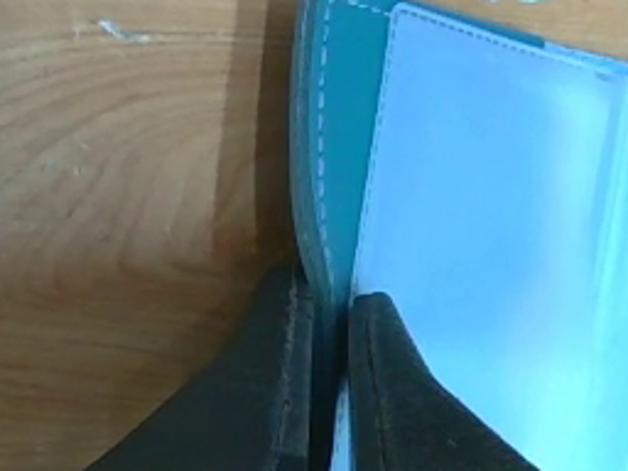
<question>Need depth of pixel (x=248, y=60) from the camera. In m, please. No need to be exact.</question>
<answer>0.14 m.</answer>
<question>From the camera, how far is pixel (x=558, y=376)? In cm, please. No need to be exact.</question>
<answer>18 cm.</answer>
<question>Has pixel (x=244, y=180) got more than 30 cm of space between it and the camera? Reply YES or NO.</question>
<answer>NO.</answer>
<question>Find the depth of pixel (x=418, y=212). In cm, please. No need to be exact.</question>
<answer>16 cm.</answer>
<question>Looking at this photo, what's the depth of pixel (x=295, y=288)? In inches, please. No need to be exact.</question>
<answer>6 in.</answer>
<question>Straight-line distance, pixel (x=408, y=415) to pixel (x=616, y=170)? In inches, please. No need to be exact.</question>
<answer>4 in.</answer>
